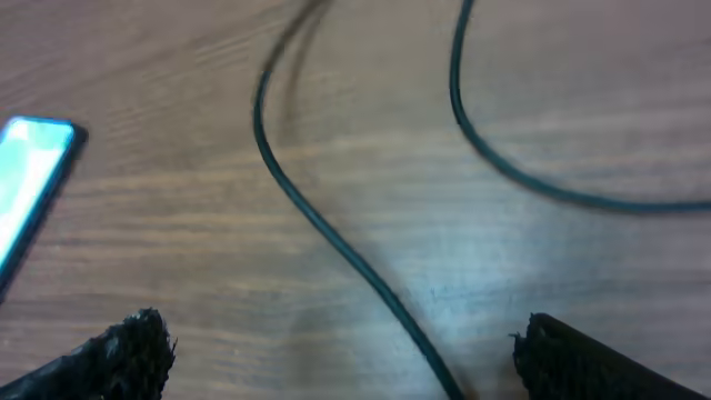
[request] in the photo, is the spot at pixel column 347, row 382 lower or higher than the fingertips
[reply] The spot at pixel column 347, row 382 is lower in the photo.
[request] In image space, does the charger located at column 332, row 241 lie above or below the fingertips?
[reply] The charger located at column 332, row 241 appears above the fingertips in the picture.
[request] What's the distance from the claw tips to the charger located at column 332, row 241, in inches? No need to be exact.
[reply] 3 in in a straight line.
